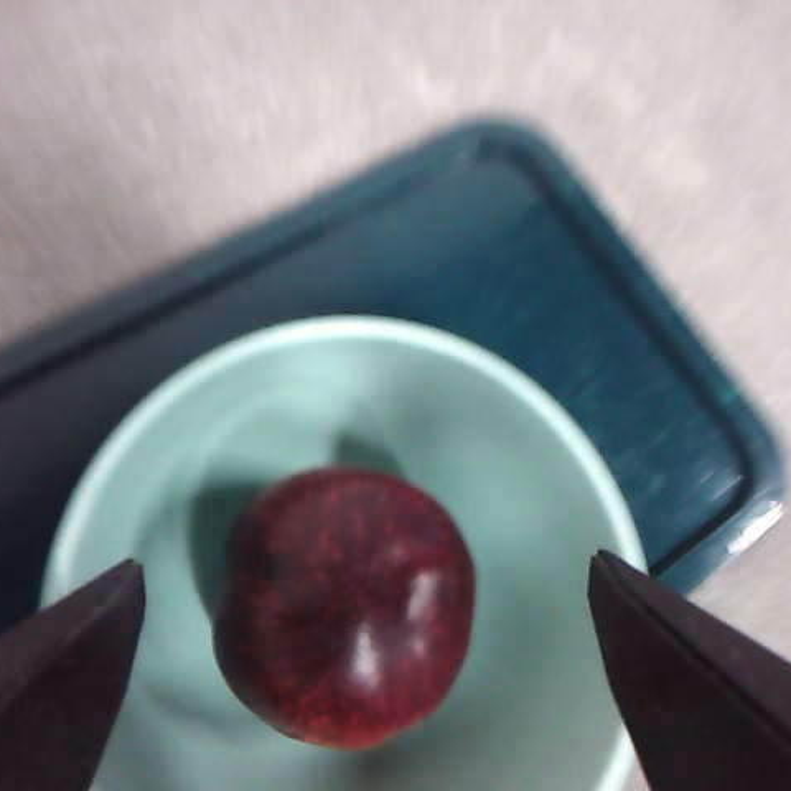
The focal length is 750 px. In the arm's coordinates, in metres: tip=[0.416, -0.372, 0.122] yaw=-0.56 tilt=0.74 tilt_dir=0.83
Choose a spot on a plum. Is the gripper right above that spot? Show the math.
Plum: at (345, 605)
Going straight down, the gripper lands at: (352, 595)
Offset right in the image ≈ -0.001 m
Offset up in the image ≈ -0.002 m
Image right, in the arm's axes = (cos(yaw), sin(yaw)) = (cos(-0.56), sin(-0.56)) = (0.847, -0.531)
Image up, in the arm's axes = (-sin(yaw), cos(yaw)) = (0.531, 0.847)
Move = offset right · image right + offset up · image up = -0.001 · (0.847, -0.531) + (-0.002) · (0.531, 0.847) = (-0.002, -0.001) m
New position = tip + move = (0.416, -0.372) + (-0.002, -0.001) = (0.414, -0.373) m
Length of the move = √((-0.002)² + (-0.001)²) = 0.002 m
Lined up (within 0.02 m)? 0.002 < 0.02, so yes
